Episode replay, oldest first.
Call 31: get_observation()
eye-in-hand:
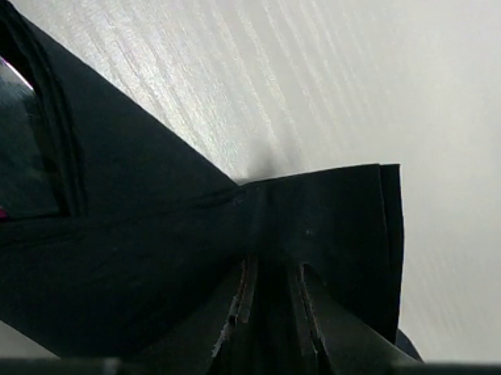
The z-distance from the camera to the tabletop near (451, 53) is 7.9 inches.
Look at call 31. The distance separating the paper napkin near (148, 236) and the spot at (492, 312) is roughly 7.4 inches.
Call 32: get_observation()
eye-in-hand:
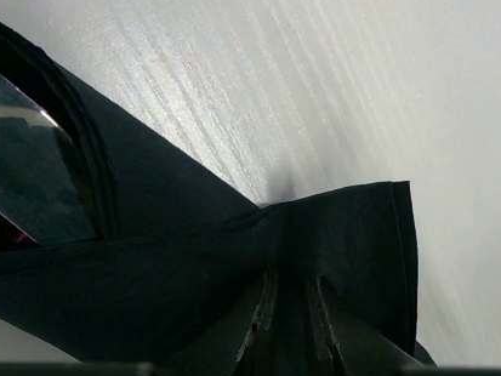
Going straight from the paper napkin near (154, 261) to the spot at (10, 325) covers 1.5 inches.
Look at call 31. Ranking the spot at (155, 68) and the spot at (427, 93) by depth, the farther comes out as the spot at (427, 93).
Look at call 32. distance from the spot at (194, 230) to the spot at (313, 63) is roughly 2.7 inches
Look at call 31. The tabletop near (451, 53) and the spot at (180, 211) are 5.1 inches apart.
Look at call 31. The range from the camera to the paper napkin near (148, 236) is 5.3 inches.
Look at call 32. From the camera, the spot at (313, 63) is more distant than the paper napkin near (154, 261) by 1.3 inches.
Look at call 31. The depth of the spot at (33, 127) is 4.6 inches.
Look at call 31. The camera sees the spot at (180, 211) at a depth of 5.5 inches.
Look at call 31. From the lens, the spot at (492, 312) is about 9.6 inches away.
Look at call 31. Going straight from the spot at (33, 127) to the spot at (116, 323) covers 2.0 inches.
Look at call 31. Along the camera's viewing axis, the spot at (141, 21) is 5.2 inches out.
